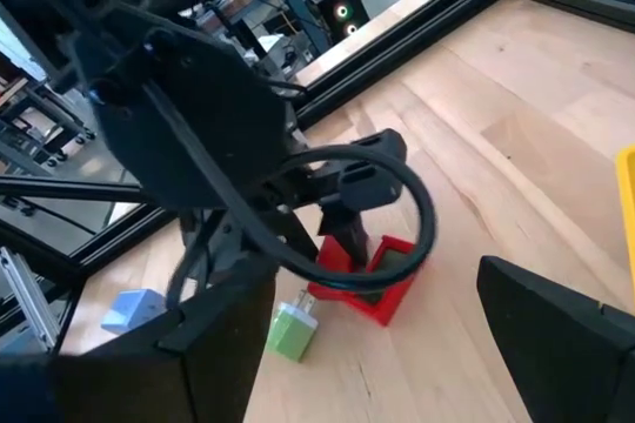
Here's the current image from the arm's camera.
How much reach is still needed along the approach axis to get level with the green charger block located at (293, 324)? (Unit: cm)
13.4 centimeters

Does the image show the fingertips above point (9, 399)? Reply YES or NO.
YES

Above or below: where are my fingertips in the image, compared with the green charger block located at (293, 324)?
above

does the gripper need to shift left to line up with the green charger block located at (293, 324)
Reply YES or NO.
YES

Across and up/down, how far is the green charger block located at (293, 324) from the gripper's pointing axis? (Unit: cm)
left 4.9 centimeters and down 12.0 centimeters

